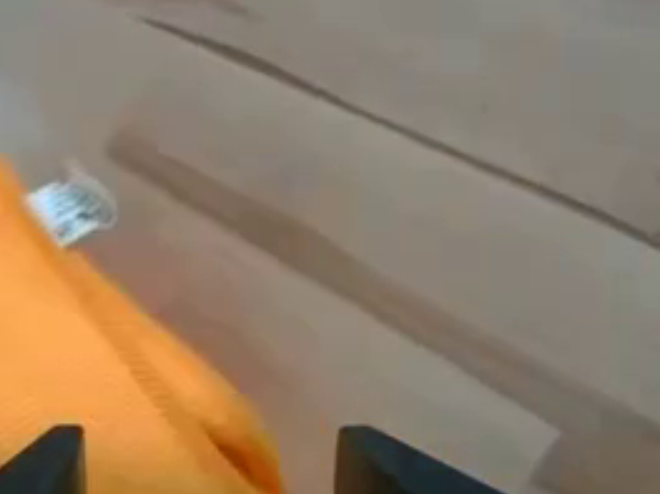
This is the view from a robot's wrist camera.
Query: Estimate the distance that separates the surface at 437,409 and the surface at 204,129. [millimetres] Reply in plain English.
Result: Measured point to point, the surface at 437,409 and the surface at 204,129 are 106 mm apart.
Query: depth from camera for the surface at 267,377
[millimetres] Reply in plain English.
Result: Measured from the camera, the surface at 267,377 is 218 mm away.
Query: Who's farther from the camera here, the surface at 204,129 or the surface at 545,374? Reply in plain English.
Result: Between the surface at 204,129 and the surface at 545,374, the greater distance from the camera belongs to the surface at 204,129.
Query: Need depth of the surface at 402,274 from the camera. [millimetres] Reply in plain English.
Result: Seen from the camera, the surface at 402,274 lies at a depth of 213 mm.
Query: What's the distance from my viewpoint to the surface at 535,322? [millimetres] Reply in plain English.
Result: Measured from the camera, the surface at 535,322 is 199 mm away.
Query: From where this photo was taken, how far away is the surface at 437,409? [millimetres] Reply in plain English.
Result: In camera coordinates, the surface at 437,409 has a depth of 201 mm.
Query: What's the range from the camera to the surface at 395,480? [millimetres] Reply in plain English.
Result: The camera depth at the surface at 395,480 is 91 mm.
